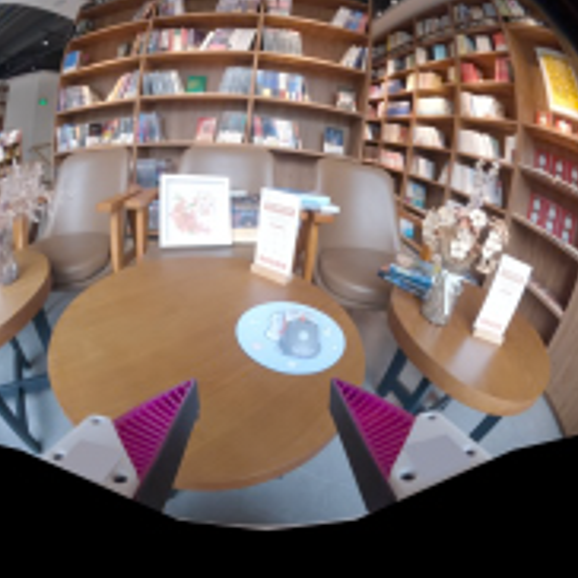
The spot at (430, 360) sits 0.51m from the camera.
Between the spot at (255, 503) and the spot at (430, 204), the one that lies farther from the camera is the spot at (430, 204).
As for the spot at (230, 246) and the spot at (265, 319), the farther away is the spot at (230, 246).
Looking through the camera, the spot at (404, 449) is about 0.08m away.
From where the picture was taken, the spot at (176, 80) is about 1.46m away.
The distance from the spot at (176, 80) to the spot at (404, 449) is 2.25m.
